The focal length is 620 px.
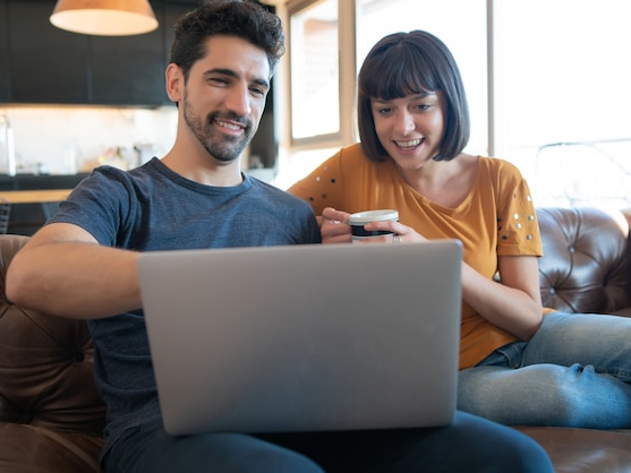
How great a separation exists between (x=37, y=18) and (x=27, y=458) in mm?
5020

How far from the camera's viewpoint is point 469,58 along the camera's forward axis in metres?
3.93

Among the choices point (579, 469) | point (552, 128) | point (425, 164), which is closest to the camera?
point (579, 469)

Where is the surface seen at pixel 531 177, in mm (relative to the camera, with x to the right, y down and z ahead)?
(1291, -355, 3707)

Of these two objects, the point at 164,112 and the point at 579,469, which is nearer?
the point at 579,469

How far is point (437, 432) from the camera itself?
95cm

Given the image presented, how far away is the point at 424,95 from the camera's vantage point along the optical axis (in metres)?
1.50

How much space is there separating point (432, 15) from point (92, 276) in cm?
382

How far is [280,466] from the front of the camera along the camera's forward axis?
83cm

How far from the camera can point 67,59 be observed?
17.5 ft

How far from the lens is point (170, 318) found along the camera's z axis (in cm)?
72

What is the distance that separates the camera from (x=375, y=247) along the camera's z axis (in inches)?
27.6

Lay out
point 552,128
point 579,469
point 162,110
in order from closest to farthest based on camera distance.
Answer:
point 579,469, point 552,128, point 162,110

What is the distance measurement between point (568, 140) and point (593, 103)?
240mm

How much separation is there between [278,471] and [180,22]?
1.05m

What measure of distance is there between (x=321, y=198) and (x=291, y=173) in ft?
14.9

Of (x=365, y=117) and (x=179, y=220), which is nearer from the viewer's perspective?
(x=179, y=220)

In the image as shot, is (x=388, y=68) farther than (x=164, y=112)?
No

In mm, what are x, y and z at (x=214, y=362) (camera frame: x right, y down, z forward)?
(-122, 152, 741)

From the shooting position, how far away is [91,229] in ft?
3.53

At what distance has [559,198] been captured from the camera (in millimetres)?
3518

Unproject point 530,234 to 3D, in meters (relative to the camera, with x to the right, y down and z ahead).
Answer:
(0.52, 0.00, 1.51)

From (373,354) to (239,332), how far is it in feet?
0.54
